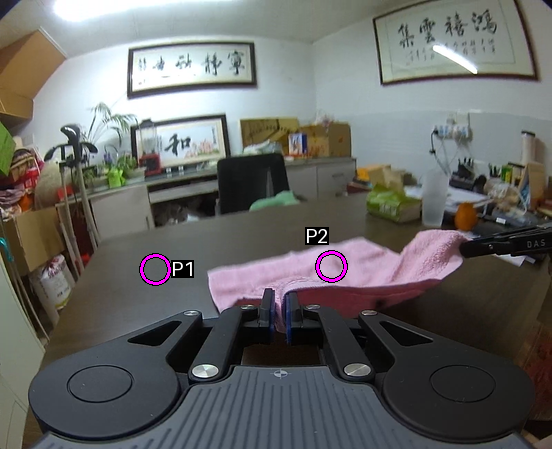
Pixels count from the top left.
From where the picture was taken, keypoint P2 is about 39 centimeters away.
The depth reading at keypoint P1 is 46 centimeters.
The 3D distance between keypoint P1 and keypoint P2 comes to 33 centimeters.
